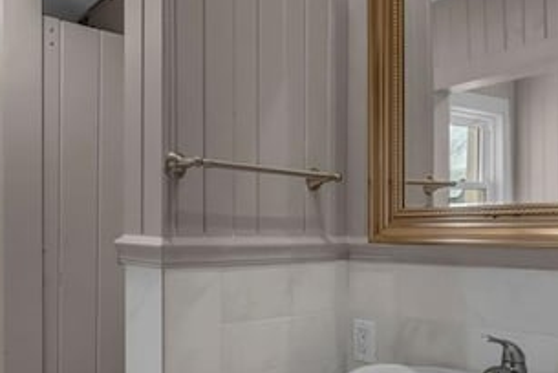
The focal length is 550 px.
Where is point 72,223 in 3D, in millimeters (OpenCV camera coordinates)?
(-799, 143, 2014)

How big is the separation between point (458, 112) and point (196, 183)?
593 millimetres

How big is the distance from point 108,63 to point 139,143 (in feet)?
4.02

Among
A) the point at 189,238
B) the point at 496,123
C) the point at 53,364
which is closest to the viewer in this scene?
the point at 189,238

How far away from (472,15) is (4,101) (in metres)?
1.47

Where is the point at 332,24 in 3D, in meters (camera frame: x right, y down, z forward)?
(0.11, -0.39, 1.43)

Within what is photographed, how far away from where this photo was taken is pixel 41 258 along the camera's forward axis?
189cm

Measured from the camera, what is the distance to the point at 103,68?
2.14 meters

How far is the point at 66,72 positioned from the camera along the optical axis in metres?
2.04

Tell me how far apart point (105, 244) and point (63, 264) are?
0.64ft

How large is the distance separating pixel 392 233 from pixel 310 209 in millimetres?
192

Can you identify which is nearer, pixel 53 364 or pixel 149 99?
pixel 149 99

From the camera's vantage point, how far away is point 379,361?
1.34m

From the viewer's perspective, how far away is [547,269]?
1139 millimetres

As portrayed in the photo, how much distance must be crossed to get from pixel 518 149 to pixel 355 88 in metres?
0.40

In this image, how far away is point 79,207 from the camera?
80.3 inches

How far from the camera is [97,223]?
2.09 metres

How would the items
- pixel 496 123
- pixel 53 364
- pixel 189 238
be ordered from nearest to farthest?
pixel 189 238 → pixel 496 123 → pixel 53 364

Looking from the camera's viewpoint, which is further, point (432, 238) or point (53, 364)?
point (53, 364)

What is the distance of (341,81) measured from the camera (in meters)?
1.45

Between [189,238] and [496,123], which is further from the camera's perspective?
[496,123]

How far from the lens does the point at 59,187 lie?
198cm

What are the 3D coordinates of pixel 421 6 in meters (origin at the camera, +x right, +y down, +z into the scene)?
(0.30, -0.39, 1.36)
